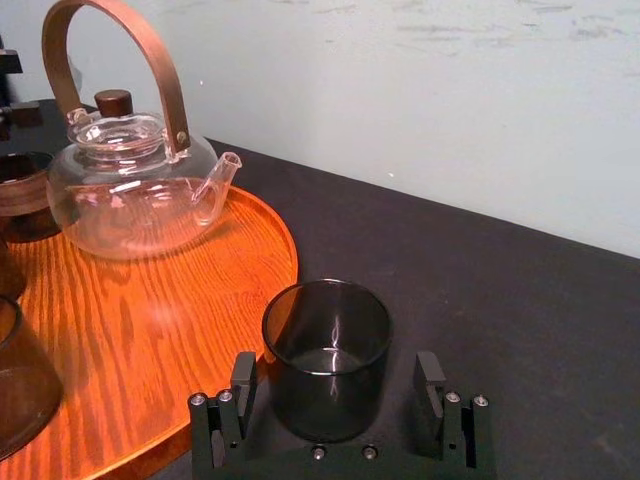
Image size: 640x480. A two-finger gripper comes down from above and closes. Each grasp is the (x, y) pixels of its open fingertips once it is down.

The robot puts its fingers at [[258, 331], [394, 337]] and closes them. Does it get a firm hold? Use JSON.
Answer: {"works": true}

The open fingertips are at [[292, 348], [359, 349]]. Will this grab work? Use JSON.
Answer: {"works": false, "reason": "too_narrow"}

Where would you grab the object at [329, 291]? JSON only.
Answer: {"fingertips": [[246, 356], [406, 361]]}

